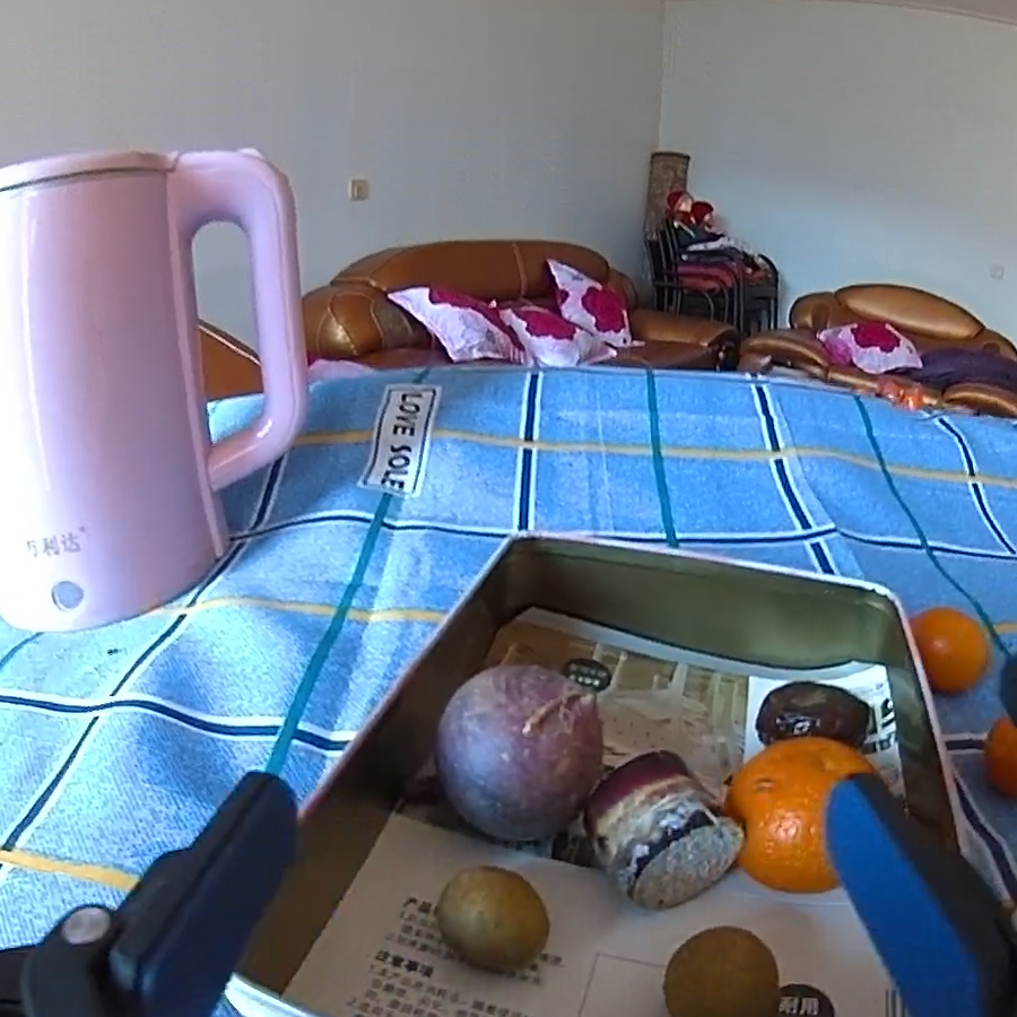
Side to side, the width of the dark round fruit @ (x=518, y=750) is about 42 mm.
From the viewpoint of this photo, the dark round fruit @ (x=518, y=750) is 165 mm away.
The distance between the camera and the brown-green fruit @ (x=724, y=974) comes out to 128 mm.
The straight-line distance between the brown-green fruit @ (x=724, y=974) and the dark round fruit @ (x=518, y=750) is 73 mm.
